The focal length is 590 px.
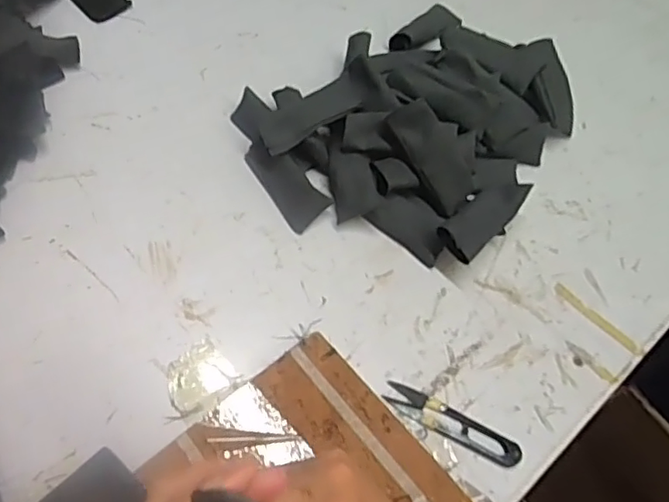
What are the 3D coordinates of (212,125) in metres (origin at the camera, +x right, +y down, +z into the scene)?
(-0.131, -0.135, 0.603)

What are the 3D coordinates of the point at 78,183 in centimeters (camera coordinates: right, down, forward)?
(-25.2, -6.7, 54.2)

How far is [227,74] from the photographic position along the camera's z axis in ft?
2.110

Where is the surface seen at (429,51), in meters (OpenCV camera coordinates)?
(0.105, -0.230, 0.681)

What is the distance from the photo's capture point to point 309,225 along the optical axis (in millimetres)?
552

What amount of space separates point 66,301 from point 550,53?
54.6 centimetres

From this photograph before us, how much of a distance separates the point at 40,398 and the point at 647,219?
1.855 ft

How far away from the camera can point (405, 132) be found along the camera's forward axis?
537 millimetres

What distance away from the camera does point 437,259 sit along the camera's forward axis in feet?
1.796

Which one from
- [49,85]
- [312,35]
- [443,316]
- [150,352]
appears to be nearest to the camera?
[150,352]

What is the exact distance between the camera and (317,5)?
0.742 m

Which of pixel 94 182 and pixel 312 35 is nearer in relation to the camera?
pixel 94 182

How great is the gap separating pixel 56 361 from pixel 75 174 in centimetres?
19.4

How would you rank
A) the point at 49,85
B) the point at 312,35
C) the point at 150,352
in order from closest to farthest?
the point at 150,352, the point at 49,85, the point at 312,35

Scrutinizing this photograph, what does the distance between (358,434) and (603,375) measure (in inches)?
8.24

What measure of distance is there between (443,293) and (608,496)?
0.634 meters

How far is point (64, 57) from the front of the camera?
24.30 inches

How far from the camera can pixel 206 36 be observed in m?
0.676

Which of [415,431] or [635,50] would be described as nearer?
[415,431]

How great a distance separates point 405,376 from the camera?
19.41 inches

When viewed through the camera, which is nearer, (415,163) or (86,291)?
(86,291)

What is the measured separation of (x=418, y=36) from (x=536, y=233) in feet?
0.851

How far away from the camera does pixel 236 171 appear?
57.4 centimetres
